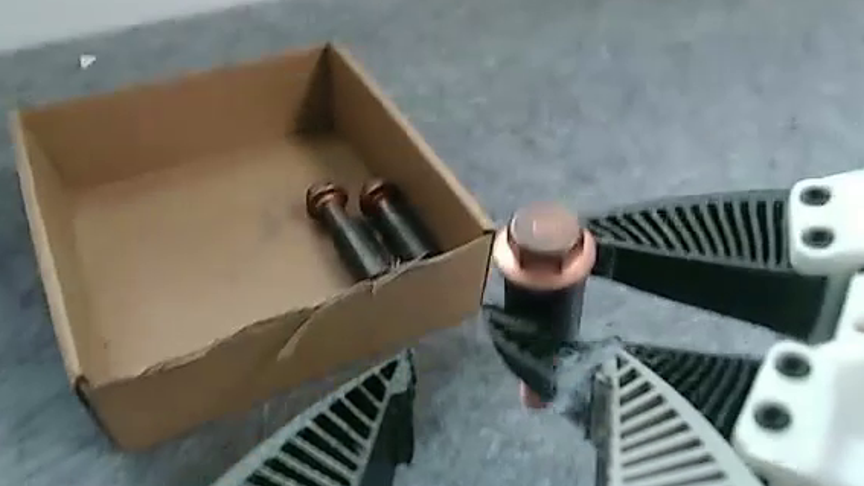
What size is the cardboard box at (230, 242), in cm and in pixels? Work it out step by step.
Actual size ≈ 15.2 cm
Edges: (46, 288), (460, 186)
Apparent size = √((460 − 46)² + (288 − 186)²) = 426 px
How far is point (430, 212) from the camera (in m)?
0.304
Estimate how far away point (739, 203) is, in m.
0.148
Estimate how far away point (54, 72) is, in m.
0.406
